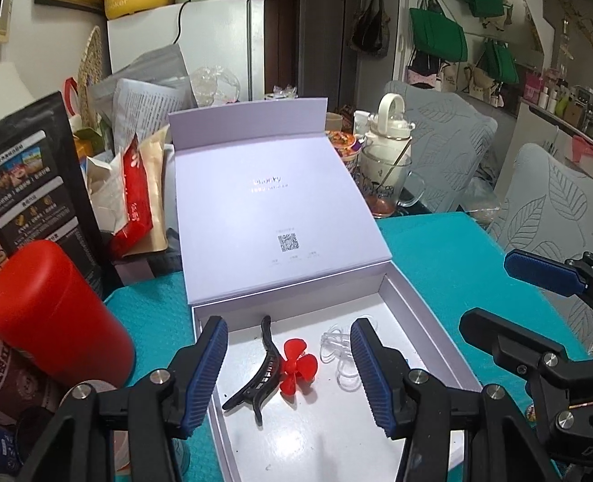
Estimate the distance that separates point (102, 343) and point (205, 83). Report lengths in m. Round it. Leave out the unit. 0.55
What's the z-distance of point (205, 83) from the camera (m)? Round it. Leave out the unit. 0.52
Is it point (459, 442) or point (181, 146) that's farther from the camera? point (181, 146)
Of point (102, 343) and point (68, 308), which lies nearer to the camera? point (68, 308)
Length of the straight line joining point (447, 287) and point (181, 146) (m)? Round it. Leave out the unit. 0.41
